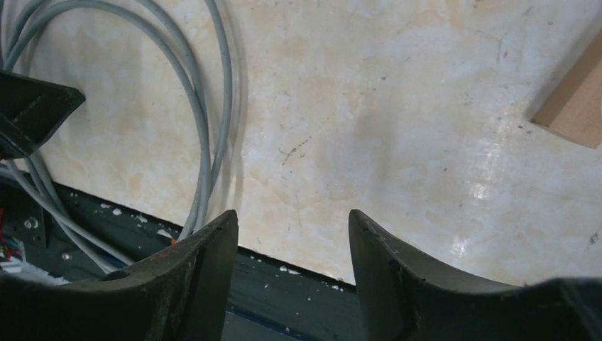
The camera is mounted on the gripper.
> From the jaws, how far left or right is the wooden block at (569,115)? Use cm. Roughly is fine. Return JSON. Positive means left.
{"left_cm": -14}
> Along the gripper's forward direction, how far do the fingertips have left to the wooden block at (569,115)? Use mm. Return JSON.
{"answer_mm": 39}
